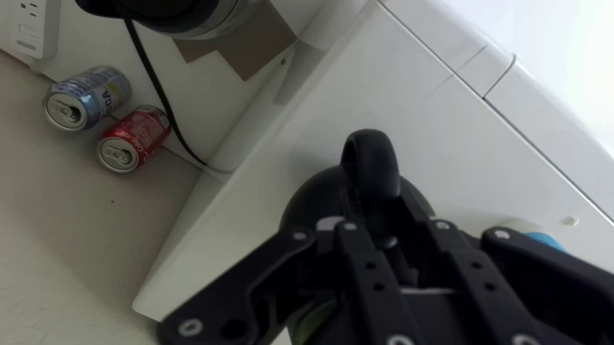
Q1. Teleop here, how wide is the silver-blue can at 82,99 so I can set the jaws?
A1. Best guess: 6.9 centimeters.

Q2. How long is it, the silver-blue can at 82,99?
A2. About 12.3 centimeters, I think.

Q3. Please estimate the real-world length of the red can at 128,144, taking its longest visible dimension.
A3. Somewhere around 12.3 centimeters.

